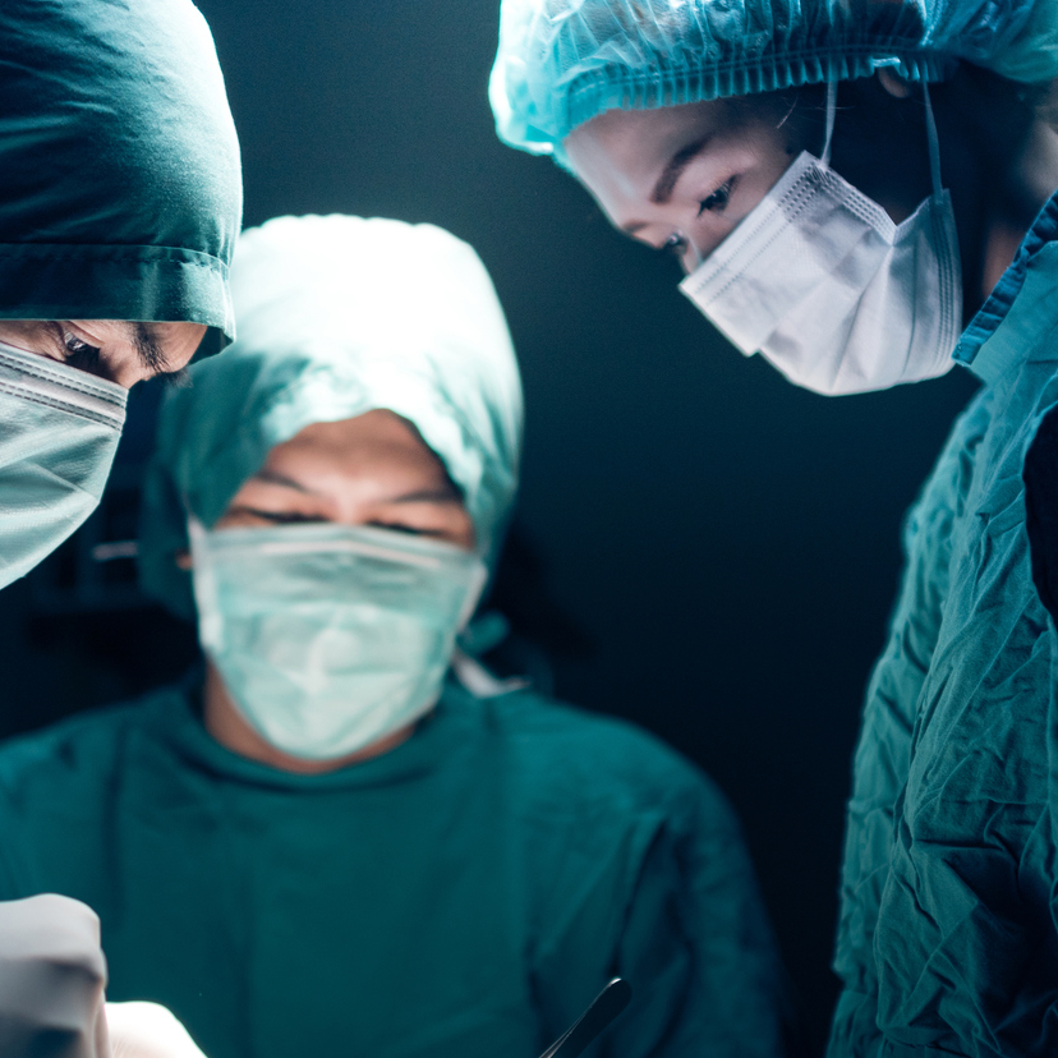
From this vantage point, how far off is the green surgical mask at x=330, y=628? about 1096 millimeters
Guess how far the point at x=231, y=808 is from the lens. about 1162 millimeters
In this picture, how far from the camera is the point at x=201, y=858? about 1138 millimeters
Estimate the distance that separates the point at x=231, y=808 and the green surgical mask at x=330, y=628. about 154 millimeters
